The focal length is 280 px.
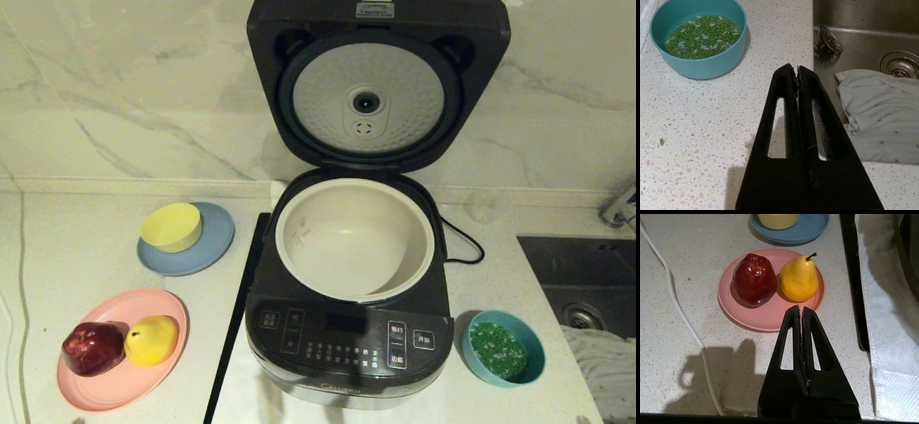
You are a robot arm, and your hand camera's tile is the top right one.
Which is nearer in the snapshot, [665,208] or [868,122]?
[665,208]

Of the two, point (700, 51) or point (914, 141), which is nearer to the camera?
point (700, 51)

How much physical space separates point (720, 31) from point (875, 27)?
1.402 feet

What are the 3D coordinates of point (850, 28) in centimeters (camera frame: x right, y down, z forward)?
(16.8, -18.1, 65.3)

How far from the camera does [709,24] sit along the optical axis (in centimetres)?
36.1

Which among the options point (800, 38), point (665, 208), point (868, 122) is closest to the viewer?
point (665, 208)

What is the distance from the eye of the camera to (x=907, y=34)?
658 mm

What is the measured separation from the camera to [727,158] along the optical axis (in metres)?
0.31

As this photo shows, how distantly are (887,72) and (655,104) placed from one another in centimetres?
49.8

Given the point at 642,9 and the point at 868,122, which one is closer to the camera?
the point at 642,9

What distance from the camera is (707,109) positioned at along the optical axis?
330 mm

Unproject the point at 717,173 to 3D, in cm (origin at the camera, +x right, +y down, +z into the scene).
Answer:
(-6.7, 7.3, 30.0)

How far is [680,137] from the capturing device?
313mm

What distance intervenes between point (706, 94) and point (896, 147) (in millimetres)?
401

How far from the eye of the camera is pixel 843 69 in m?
0.62

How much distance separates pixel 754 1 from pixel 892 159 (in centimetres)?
39.1

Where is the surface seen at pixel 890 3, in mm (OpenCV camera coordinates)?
(238, -217, 586)

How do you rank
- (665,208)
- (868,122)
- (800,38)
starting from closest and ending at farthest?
(665,208)
(800,38)
(868,122)

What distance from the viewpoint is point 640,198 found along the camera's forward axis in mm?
283

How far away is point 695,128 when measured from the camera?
319 millimetres

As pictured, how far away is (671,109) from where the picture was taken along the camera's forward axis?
1.072 feet

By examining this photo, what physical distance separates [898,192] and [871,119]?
0.912ft

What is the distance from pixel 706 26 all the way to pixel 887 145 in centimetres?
41.0
